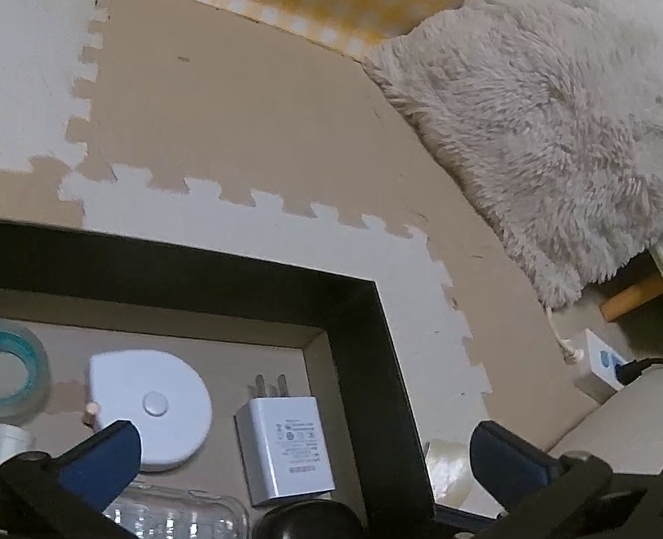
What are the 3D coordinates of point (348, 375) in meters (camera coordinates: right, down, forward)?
(0.008, 0.052, 0.242)

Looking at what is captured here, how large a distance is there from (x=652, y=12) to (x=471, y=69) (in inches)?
8.77

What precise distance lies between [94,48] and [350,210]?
247 millimetres

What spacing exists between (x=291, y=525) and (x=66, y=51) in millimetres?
360

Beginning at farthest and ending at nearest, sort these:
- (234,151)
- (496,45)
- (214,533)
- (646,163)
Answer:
(496,45), (646,163), (234,151), (214,533)

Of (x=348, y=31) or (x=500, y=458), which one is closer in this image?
(x=500, y=458)

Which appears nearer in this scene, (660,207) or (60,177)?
(60,177)

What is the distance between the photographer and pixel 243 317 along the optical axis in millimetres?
240

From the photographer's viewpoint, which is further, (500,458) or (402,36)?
(402,36)

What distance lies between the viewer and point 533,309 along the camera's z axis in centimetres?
47.3

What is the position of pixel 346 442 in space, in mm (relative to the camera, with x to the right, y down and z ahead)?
(8, 84, 232)

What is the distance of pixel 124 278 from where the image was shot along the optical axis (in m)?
0.195

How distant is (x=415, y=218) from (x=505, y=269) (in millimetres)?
118

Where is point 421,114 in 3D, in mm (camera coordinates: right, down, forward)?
(100, -172, 528)

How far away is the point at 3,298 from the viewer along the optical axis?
0.181 meters

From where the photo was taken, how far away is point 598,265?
0.490 meters

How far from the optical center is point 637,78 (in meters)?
0.405

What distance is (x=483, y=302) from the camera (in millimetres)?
423

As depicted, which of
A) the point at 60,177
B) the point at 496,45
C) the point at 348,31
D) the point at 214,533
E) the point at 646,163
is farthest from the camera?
the point at 348,31

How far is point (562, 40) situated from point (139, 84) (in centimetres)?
40.3

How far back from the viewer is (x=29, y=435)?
0.505 ft

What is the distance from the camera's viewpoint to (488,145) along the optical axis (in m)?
0.486

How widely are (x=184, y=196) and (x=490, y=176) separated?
12.61 inches
